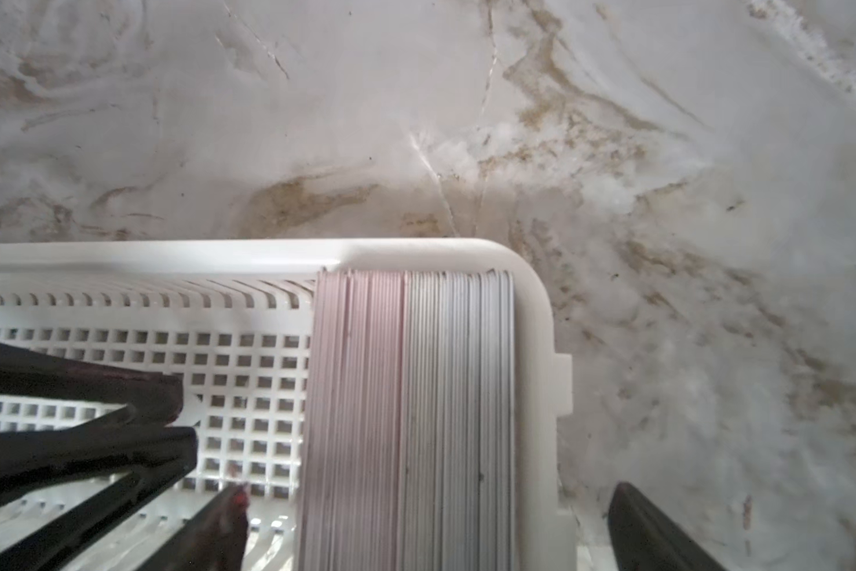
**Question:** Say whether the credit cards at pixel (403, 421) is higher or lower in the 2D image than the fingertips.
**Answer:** higher

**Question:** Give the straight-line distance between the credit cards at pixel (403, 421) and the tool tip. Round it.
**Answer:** approx. 1 inch

